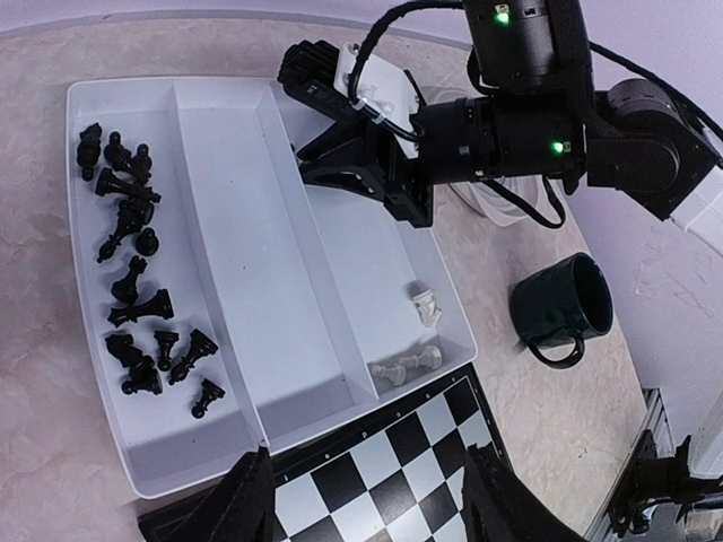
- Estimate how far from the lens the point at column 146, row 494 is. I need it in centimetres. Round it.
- 16 centimetres
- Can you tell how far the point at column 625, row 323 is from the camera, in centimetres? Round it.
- 63 centimetres
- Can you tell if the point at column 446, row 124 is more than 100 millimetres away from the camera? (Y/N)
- Y
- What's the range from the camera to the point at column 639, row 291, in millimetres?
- 594 millimetres
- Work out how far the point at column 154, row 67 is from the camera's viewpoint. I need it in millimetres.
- 281 millimetres
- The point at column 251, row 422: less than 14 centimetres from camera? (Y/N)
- N
